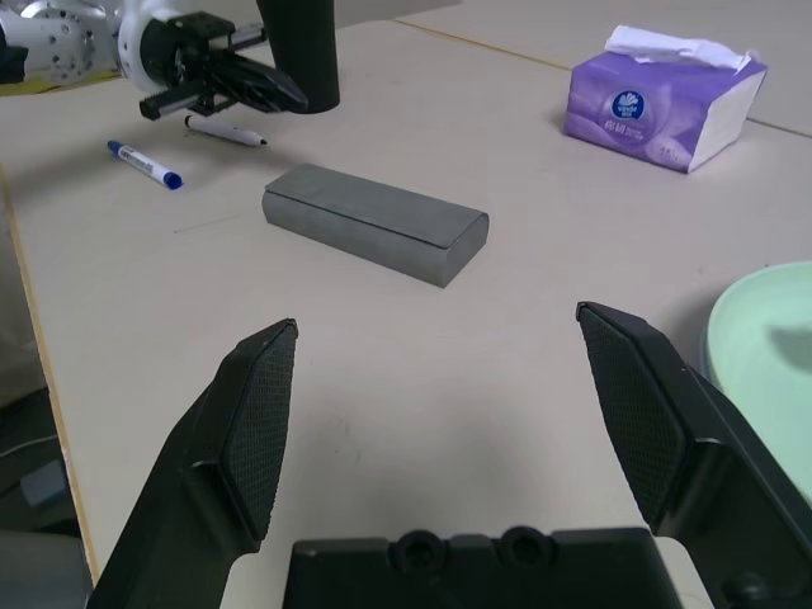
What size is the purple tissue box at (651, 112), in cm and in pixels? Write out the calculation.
Physical size: about 14.2 cm
Opposite edges: (567, 107), (744, 118)
Size in the image = sqrt((744 - 567)^2 + (118 - 107)^2) = 177 px
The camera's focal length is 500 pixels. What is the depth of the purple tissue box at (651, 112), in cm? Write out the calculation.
Depth = focal length * physical size / size in the image = 500 * 14.2 / 177 = 40.1 cm
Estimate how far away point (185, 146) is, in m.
0.498
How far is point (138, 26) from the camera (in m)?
0.343
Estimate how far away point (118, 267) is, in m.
0.350
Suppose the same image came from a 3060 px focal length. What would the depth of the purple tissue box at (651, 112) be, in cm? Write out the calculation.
Depth = focal length * physical size / size in the image = 3060 * 14.2 / 177 = 245.5 cm
